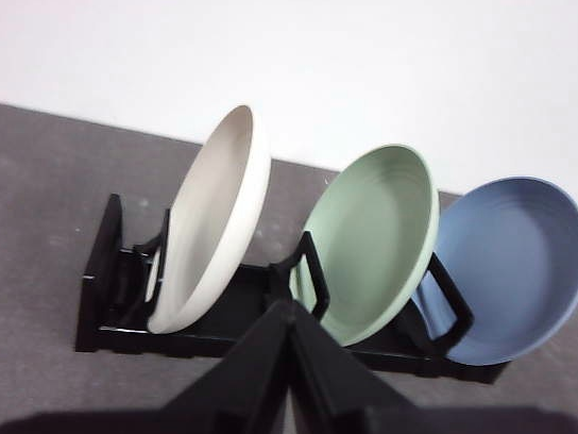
Question: Distance of the rack at (x=108, y=302) relative to the cream plate at (x=209, y=223) (cm)? A rough figure will do.
Answer: Around 11 cm, point to point.

Question: how far apart the blue plate at (x=513, y=266) and the surface at (x=40, y=68)
I need it in cm. A rough figure will do.
Answer: Somewhere around 66 cm.

Question: Camera-to-rack at (x=108, y=302) range (cm)? A rough figure will do.
Answer: The camera is 42 cm from the rack at (x=108, y=302).

Question: Estimate the distance from the camera to the blue plate at (x=513, y=266). I need it in cm. A rough figure will do.
Answer: Roughly 49 cm.

Question: Which one is closer to the lens, the surface at (x=523, y=184) or the cream plate at (x=209, y=223), in this image?
Answer: The cream plate at (x=209, y=223) is closer to the camera.

Question: is the surface at (x=52, y=155) further away than 35 cm from cam
Write 1 for yes and 0 for no.
Answer: 1

Question: The surface at (x=141, y=403) — depth (cm)? A rough figure will do.
Answer: 37 cm.

